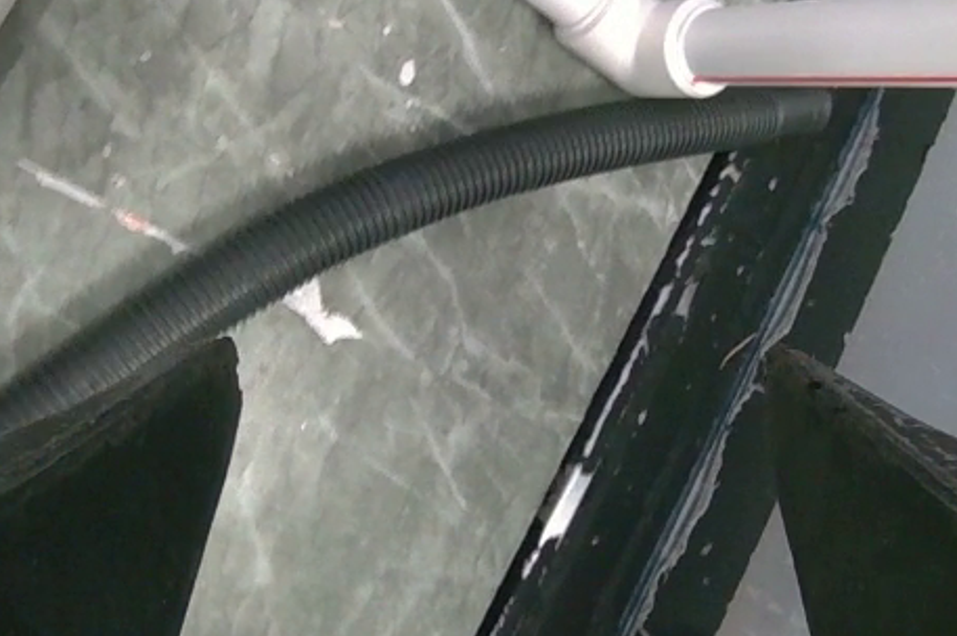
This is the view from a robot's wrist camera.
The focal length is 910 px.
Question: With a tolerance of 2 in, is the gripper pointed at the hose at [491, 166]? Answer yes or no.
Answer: no

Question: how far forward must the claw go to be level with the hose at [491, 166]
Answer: 5.2 in

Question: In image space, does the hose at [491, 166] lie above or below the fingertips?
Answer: above

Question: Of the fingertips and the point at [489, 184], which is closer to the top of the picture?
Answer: the point at [489, 184]

